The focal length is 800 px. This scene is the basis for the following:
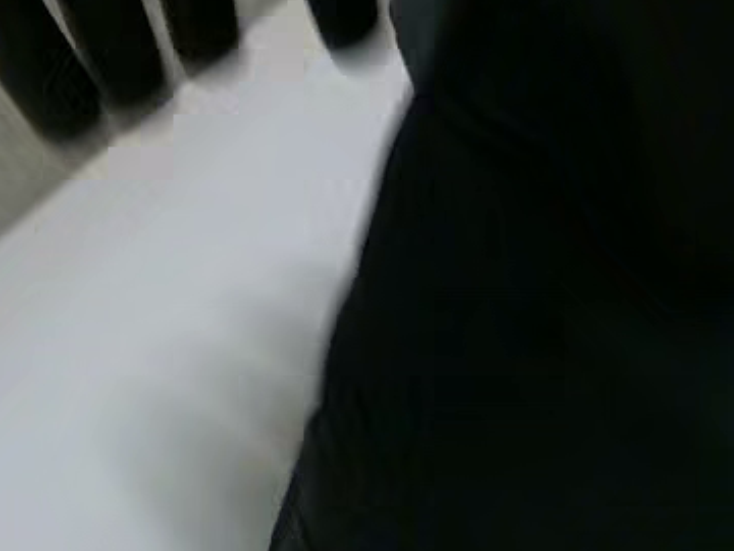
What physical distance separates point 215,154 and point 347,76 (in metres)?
0.10

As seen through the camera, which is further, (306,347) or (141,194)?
(141,194)

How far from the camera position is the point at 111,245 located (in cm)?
47.5

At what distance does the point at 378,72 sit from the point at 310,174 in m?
0.10

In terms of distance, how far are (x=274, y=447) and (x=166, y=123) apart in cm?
32.0

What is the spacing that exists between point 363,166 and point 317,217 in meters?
0.04

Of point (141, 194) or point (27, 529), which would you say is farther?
point (141, 194)

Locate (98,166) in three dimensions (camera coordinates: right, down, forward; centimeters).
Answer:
(-19.5, -7.9, 56.5)

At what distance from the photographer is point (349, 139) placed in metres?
0.46

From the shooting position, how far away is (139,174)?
0.53 meters

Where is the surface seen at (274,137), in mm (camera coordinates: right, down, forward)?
(-58, -86, 489)

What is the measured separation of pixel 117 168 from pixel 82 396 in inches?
8.32

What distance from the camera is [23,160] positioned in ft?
1.80

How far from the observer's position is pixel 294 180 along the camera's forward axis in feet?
1.47

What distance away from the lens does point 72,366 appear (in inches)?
16.19

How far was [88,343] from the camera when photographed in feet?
1.37

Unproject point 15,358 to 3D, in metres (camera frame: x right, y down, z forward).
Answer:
(-0.196, 0.046, 0.435)

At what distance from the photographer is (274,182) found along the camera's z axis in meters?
0.45

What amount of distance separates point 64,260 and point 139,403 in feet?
0.51

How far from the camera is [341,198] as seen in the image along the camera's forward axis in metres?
0.42

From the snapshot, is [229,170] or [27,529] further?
[229,170]
